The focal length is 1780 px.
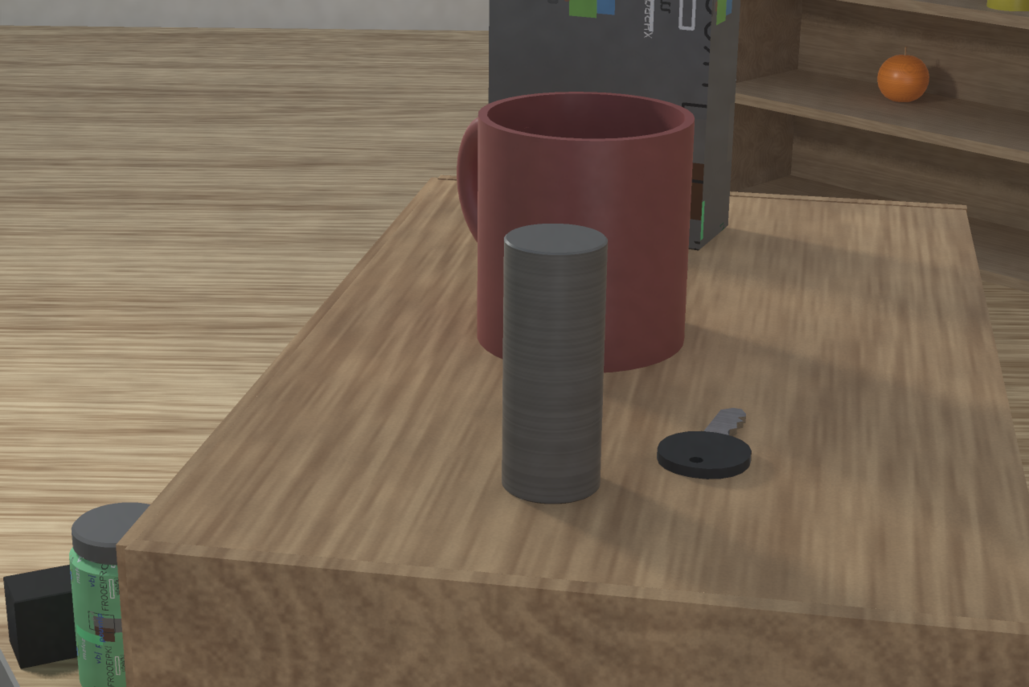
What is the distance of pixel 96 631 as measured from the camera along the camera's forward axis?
3.650ft

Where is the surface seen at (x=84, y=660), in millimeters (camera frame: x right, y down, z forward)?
(-273, 201, 1128)

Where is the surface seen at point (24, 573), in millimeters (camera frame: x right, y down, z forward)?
(-328, 154, 1191)

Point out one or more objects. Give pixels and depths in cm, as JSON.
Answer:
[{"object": "key", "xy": [708, 449], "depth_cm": 50.8}, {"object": "mug", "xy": [592, 195], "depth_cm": 55.2}]

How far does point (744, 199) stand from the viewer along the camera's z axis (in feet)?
2.52

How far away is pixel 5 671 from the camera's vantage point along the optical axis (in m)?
1.11

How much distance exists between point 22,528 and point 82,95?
1552mm

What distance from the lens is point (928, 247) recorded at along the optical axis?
70.6 centimetres

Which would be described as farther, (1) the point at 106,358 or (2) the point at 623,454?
(1) the point at 106,358

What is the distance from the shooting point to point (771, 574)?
444 mm

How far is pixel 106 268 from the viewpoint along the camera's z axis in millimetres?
1973

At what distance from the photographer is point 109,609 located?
1.10 metres

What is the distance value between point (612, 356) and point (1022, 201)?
164.5cm

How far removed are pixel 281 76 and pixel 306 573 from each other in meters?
2.57

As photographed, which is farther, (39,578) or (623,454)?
(39,578)

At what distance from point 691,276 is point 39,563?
0.79 meters

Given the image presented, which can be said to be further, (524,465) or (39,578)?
(39,578)

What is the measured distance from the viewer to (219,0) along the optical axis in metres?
3.33
